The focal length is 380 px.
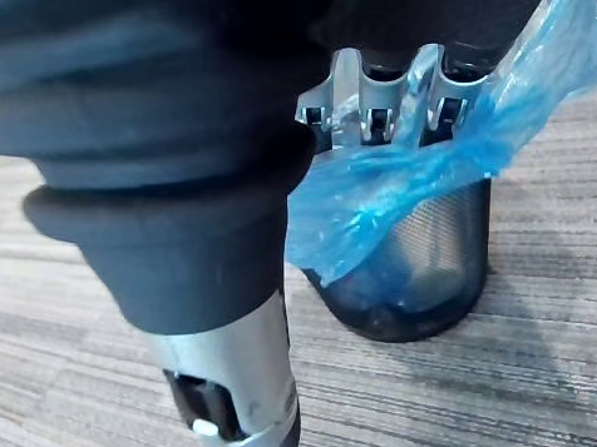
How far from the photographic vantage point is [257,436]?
0.148 metres

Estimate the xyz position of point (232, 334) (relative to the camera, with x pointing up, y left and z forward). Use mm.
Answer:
(-38, 22, 130)

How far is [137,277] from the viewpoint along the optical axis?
0.256 feet

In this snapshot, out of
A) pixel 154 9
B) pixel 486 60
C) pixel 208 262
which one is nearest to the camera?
pixel 154 9

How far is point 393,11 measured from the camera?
0.071 meters

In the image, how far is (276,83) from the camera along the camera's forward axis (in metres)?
0.063

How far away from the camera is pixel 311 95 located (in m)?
0.152

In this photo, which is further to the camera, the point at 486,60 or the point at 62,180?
the point at 486,60

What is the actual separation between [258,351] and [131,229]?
84mm

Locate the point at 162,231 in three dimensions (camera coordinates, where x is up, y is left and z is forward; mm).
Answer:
(-1, 24, 69)

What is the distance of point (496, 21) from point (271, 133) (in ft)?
0.185

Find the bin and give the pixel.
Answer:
[417,268]

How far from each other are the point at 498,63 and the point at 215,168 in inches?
4.61

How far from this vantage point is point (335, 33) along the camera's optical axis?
0.070 m

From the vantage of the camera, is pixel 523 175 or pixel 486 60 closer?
pixel 486 60

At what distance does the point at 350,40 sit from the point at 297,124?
0.072ft

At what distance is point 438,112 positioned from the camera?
14.9 cm

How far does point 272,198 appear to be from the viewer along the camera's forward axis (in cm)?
7.1
